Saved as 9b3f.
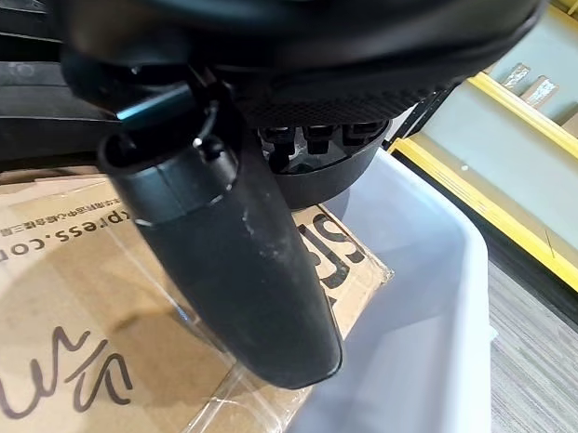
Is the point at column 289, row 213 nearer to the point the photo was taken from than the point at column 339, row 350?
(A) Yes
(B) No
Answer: A
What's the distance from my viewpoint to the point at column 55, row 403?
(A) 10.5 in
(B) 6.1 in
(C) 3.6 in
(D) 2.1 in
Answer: C
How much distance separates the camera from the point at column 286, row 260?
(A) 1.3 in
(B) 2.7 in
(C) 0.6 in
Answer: B
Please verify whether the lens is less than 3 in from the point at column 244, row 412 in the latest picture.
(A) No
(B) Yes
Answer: A
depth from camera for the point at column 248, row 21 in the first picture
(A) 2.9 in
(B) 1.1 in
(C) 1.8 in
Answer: C
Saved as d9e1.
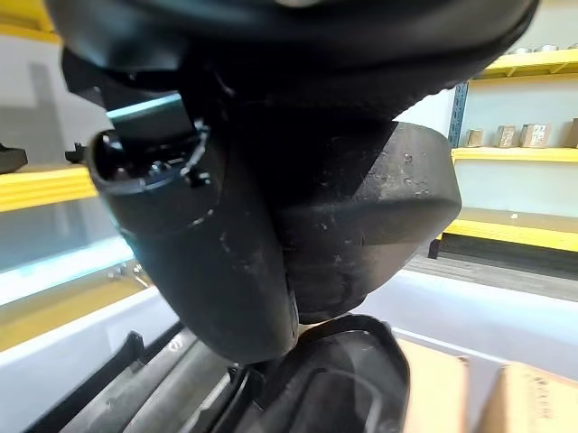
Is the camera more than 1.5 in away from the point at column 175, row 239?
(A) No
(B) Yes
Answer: B
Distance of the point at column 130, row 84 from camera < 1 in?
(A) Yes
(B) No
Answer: B
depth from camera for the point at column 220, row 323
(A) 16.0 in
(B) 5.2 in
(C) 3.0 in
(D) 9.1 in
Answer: C
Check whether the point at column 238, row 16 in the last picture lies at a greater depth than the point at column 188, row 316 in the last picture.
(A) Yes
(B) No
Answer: B
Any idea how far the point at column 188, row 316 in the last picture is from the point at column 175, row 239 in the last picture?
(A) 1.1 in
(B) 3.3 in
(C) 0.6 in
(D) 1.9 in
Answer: A
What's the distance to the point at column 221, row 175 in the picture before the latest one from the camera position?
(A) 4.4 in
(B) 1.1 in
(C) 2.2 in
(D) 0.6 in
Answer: C
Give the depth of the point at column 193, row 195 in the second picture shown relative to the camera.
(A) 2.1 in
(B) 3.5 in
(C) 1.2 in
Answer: A
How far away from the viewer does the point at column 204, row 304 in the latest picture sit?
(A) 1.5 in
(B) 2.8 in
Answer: B
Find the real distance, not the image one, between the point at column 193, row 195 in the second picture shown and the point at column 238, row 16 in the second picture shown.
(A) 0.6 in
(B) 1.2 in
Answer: B
